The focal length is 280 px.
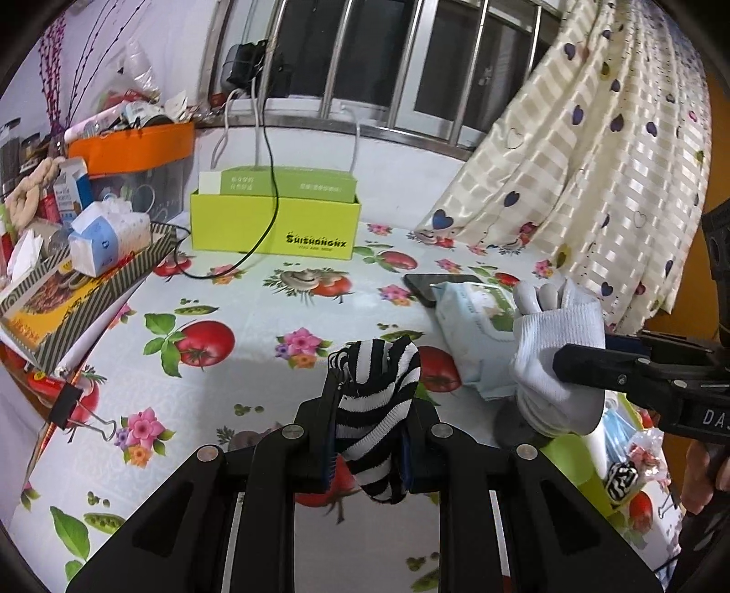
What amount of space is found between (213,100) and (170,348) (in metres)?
0.55

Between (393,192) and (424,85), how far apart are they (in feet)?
0.95

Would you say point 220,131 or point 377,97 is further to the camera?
point 377,97

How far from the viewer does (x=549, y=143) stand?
41.0 centimetres

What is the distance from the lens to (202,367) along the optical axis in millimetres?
231

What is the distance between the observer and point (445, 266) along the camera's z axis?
1.691ft

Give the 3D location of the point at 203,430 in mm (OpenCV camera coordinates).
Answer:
(-128, 99, 182)

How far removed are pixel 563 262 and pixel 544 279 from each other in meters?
0.18

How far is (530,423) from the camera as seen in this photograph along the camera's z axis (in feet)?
0.60

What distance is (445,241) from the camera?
0.62 meters

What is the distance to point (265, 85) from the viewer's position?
425mm

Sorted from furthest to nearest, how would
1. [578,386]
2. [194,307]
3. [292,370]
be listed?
1. [194,307]
2. [292,370]
3. [578,386]

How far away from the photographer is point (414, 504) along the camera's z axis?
16.9cm

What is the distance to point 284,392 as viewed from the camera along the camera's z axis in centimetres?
23.3

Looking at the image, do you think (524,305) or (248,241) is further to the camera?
(248,241)

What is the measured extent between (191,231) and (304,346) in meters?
0.29

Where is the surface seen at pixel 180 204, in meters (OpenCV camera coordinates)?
(-0.423, -0.238, 0.521)
